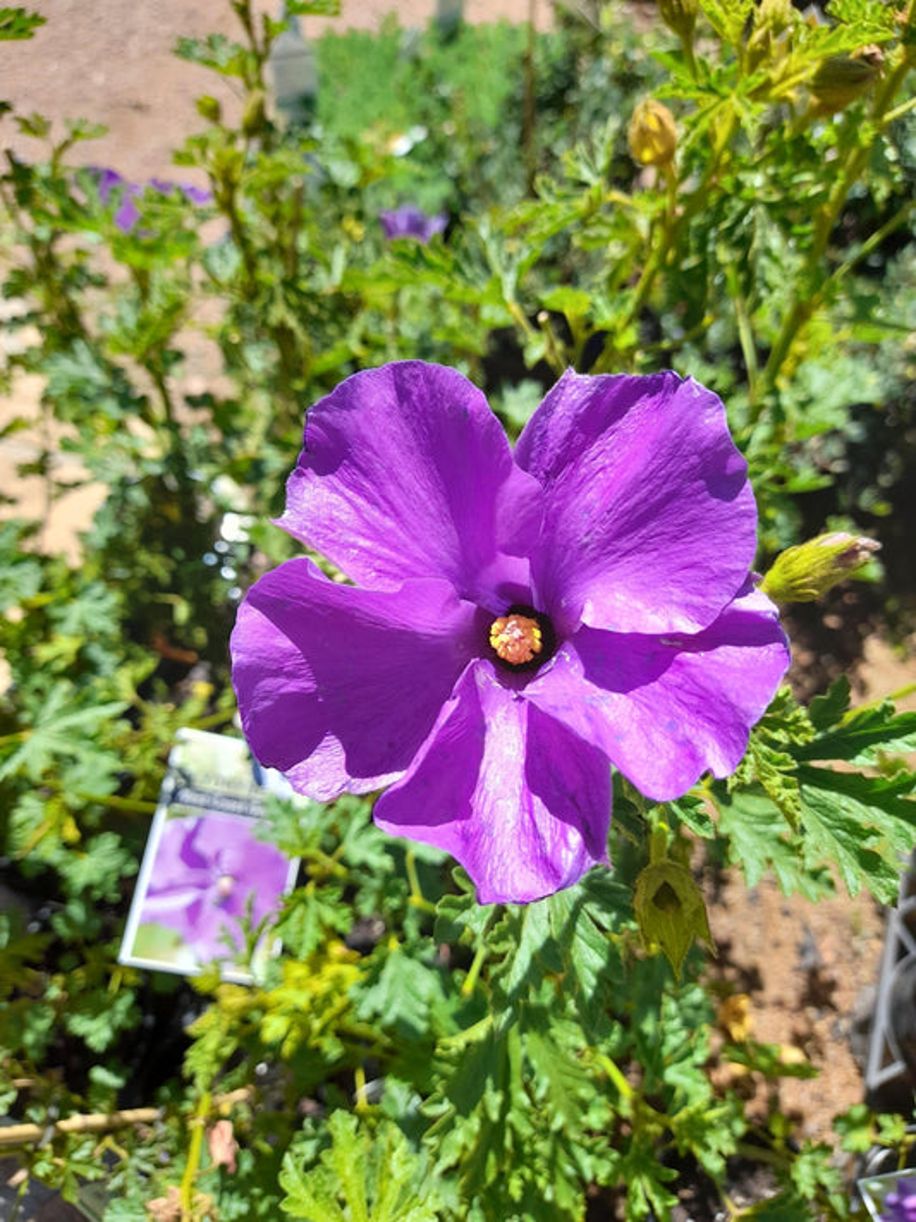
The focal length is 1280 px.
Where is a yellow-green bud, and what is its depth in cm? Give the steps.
Pixel: (817, 566)
Endpoints: (763, 592), (873, 540)
Size in pixels = √((873 - 763)² + (592 - 540)²) = 122 px
Real size ≈ 2.5 cm
Depth = focal length · real size / size in pixels = 1280 · 2.5 / 122 = 26.2 cm
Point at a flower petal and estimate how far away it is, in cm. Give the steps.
Pixel: (409, 482)
Endpoints: (306, 423), (526, 543)
Size in pixels = √((526 - 306)² + (543 - 423)²) = 251 px
Real size ≈ 4.8 cm
Depth = focal length · real size / size in pixels = 1280 · 4.8 / 251 = 24.5 cm
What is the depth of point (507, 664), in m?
0.263
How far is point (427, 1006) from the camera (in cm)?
35.4
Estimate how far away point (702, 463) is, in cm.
23.2
